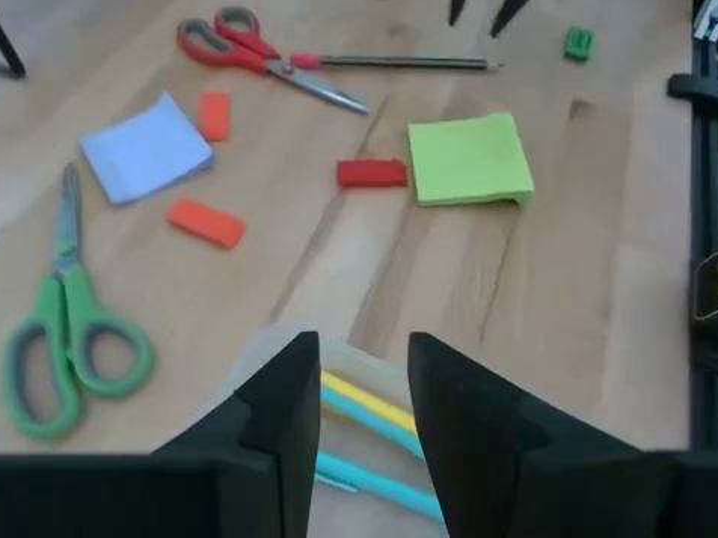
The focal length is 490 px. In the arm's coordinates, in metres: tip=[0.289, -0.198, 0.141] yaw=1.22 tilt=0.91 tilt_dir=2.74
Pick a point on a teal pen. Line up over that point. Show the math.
Teal pen: at (343, 475)
Where the gripper would land: (326, 472)
Error right in the image ≈ 0.008 m
Error up in the image ≈ -0.001 m
Image right, in the arm's axes = (cos(yaw), sin(yaw)) = (cos(1.22), sin(1.22)) = (0.344, 0.939)
Image up, in the arm's axes = (-sin(yaw), cos(yaw)) = (-0.939, 0.344)
Move = error right · image right + error up · image up = 0.008 · (0.344, 0.939) + (-0.001) · (-0.939, 0.344) = (0.004, 0.007) m
Target = tip + move = (0.289, -0.198) + (0.004, 0.007) = (0.293, -0.191) m
Length of the move = √(0.004² + 0.007²) = 0.008 m
Lined up before the move (within 0.02 m)? 0.008 < 0.02, so yes
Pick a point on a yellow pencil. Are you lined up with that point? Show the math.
Yellow pencil: at (386, 410)
Where the gripper would land: (326, 472)
Error right in the image ≈ 0.031 m
Error up in the image ≈ 0.029 m
Image right, in the arm's axes = (cos(yaw), sin(yaw)) = (cos(1.22), sin(1.22)) = (0.344, 0.939)
Image up, in the arm's axes = (-sin(yaw), cos(yaw)) = (-0.939, 0.344)
Move = error right · image right + error up · image up = 0.031 · (0.344, 0.939) + 0.029 · (-0.939, 0.344) = (-0.017, 0.039) m
Target = tip + move = (0.289, -0.198) + (-0.017, 0.039) = (0.272, -0.159) m
Length of the move = √((-0.017)² + 0.039²) = 0.043 m
Lined up (within 0.02 m)? 0.043 ≥ 0.02, so no
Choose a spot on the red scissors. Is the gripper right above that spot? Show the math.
Red scissors: at (225, 45)
Where the gripper would land: (326, 472)
Error right in the image ≈ -0.084 m
Error up in the image ≈ 0.346 m
Image right, in the arm's axes = (cos(yaw), sin(yaw)) = (cos(1.22), sin(1.22)) = (0.344, 0.939)
Image up, in the arm's axes = (-sin(yaw), cos(yaw)) = (-0.939, 0.344)
Move = error right · image right + error up · image up = -0.084 · (0.344, 0.939) + 0.346 · (-0.939, 0.344) = (-0.354, 0.040) m
Target = tip + move = (0.289, -0.198) + (-0.354, 0.040) = (-0.065, -0.158) m
Length of the move = √((-0.354)² + 0.040²) = 0.356 m
Lined up (within 0.02 m)? 0.356 ≥ 0.02, so no
